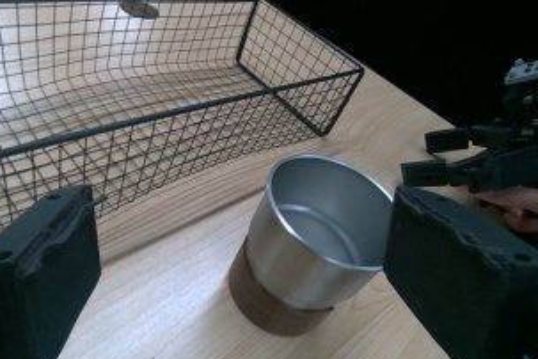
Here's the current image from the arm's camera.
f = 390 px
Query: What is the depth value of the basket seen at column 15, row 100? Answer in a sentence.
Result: The range from the camera to the basket seen at column 15, row 100 is 30.9 centimeters.
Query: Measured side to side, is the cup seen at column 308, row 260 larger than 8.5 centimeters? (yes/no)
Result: No
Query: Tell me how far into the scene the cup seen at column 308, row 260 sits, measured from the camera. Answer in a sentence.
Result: Relative to the camera, the cup seen at column 308, row 260 sits at a depth of 17.8 centimeters.
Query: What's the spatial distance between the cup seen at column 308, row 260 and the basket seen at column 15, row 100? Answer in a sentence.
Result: Going straight from the cup seen at column 308, row 260 to the basket seen at column 15, row 100 covers 26.8 centimeters.
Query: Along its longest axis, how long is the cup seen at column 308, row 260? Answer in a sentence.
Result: Based on the photo, the length of the cup seen at column 308, row 260 is estimated at 10.7 centimeters.
